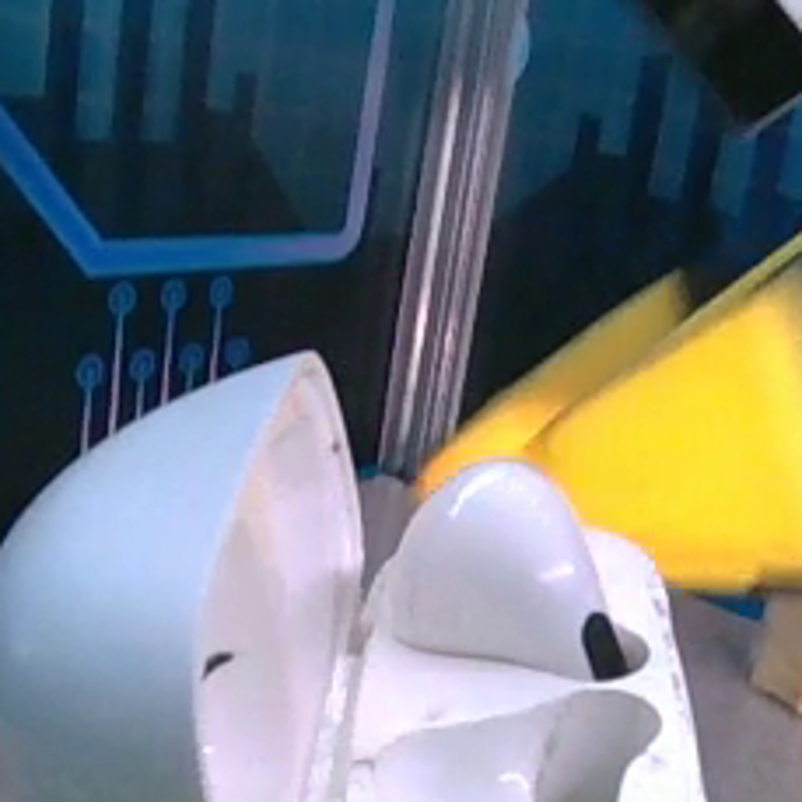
In a horizontally flipped copy of this photo, which side of the lid would the white earbud at x=495, y=579 be on: left or right? Format: JSON
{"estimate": "left"}
Is the lid most distant from the left or right edge of the photo? Format: JSON
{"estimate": "right"}
If this photo were printed on thin paper and viewed from the front, which side would the white charging case at x=229, y=737 be on, right or left? Format: JSON
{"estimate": "left"}
Is the left half of the image free of the part of the white charging case at x=229, y=737? Format: JSON
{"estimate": "no"}
